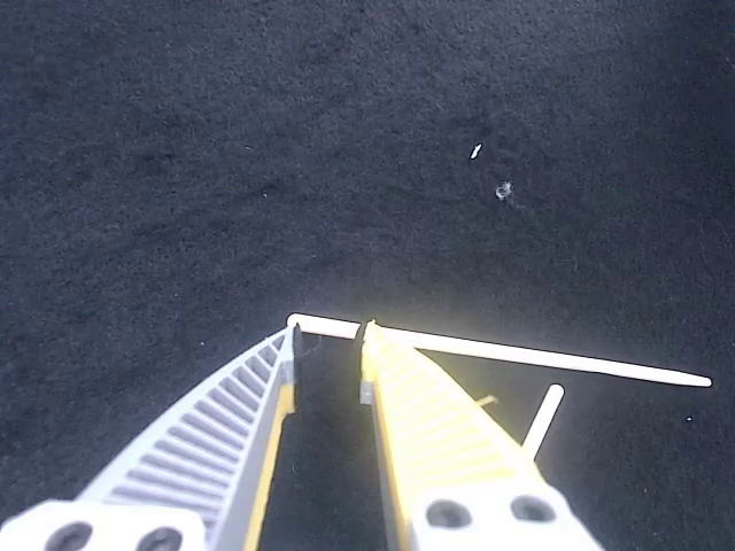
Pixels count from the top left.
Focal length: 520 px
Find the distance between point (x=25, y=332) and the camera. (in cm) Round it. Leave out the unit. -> 15
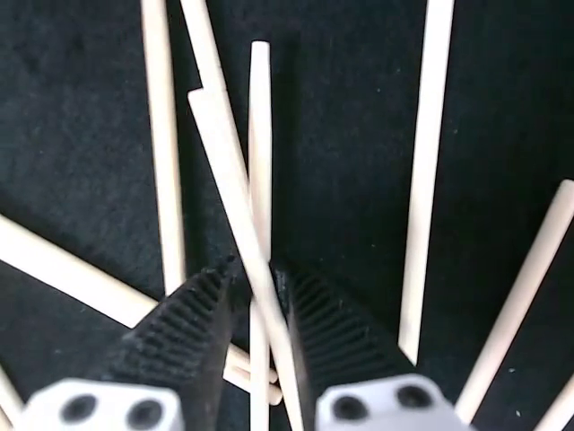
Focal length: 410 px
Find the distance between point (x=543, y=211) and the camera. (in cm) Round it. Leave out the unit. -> 11
